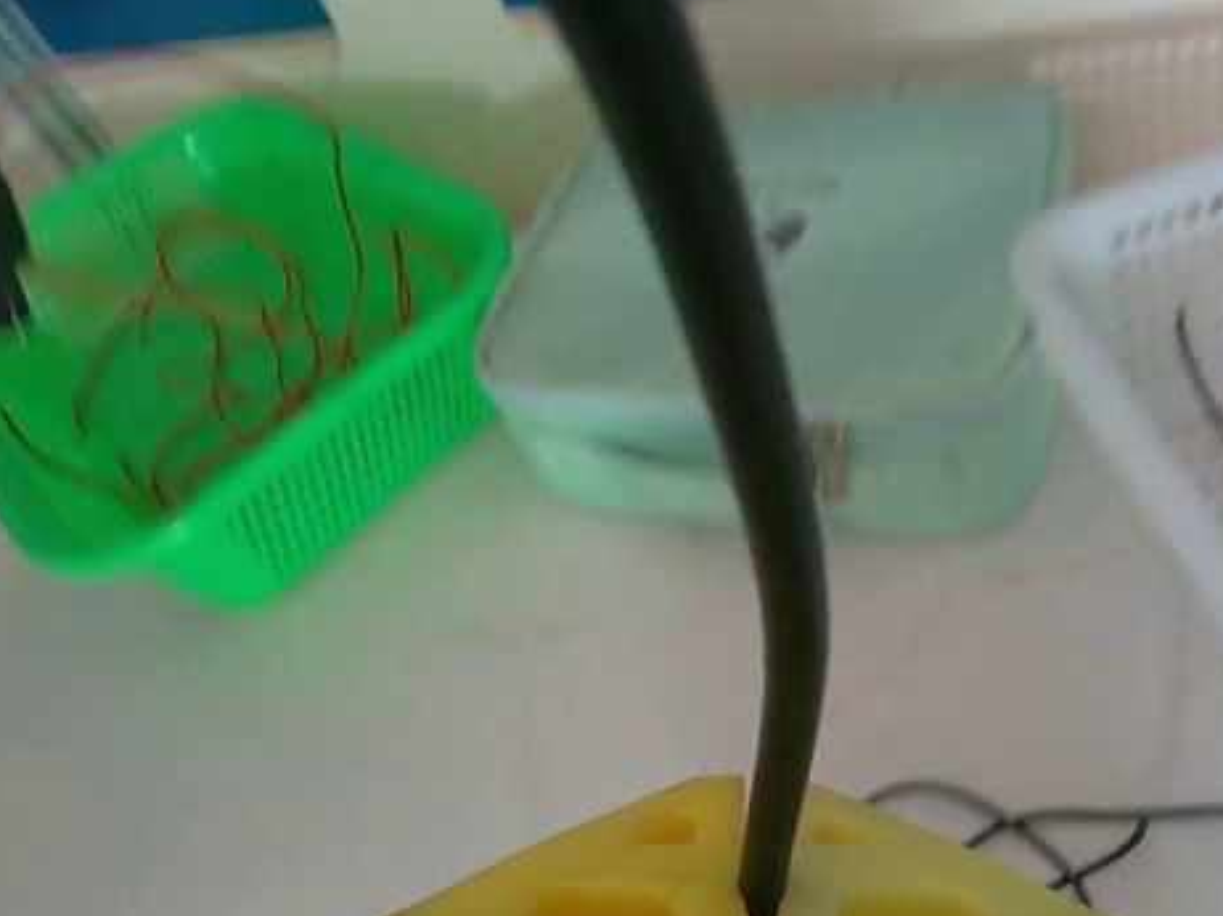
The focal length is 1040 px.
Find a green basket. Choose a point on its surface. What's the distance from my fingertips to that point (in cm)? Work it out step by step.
Where the fingertips would meet: pixel (759, 835), depth ≈ 9.4 cm
Green basket: pixel (300, 488), depth ≈ 48.0 cm
Ahead = object depth - fingertip depth = 48.0 - 9.4 = 38.6 cm
Right of the fingertips ≈ -20.7 cm
Down from the fingertips ≈ -2.2 cm
Total distance = √(ahead² + right² + down²) = √(38.6² + (-20.7)² + (-2.2)²) = 43.9 cm
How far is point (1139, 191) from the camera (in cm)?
41.4
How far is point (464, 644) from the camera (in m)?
0.479
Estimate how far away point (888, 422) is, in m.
0.398
